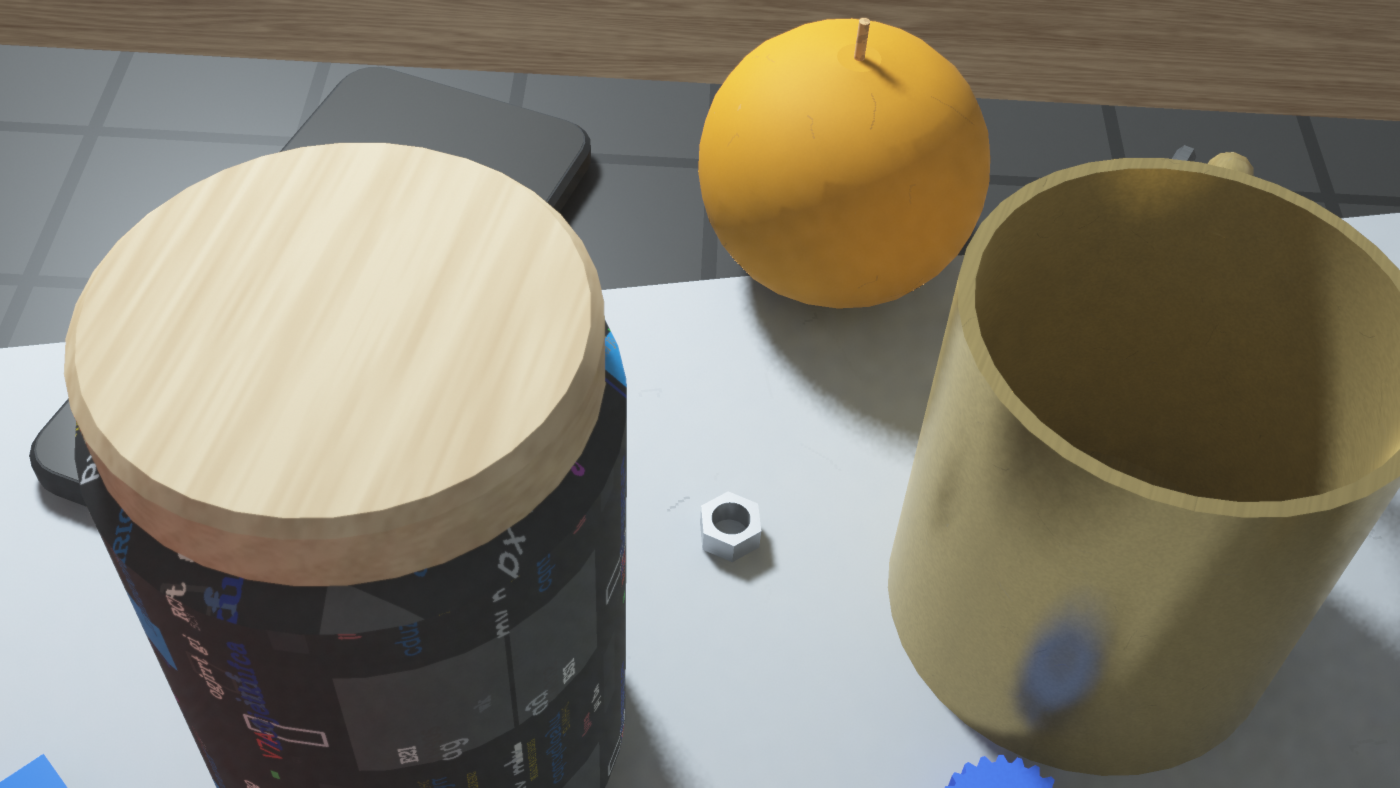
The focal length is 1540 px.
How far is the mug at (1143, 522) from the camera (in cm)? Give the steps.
True size ≈ 13.0 cm
Opposite edges: (1083, 772), (1234, 153)
Apparent size = √((1234 - 1083)² + (772 - 153)²) = 637 px
Depth = focal length × true size / apparent size = 1540 × 13.0 / 637 = 31.4 cm
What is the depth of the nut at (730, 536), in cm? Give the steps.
True size ≈ 1.6 cm
Opposite edges: (730, 492), (730, 561)
Apparent size = 561 - 492 = 69 px
Depth = focal length × true size / apparent size = 1540 × 1.6 / 69 = 35.7 cm
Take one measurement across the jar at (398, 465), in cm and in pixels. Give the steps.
True size ≈ 8.0 cm
Opposite edges: (76, 465), (626, 465)
Apparent size = 626 - 76 = 550 px
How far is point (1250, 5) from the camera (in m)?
1.919
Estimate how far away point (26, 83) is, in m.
0.437
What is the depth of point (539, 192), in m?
0.404
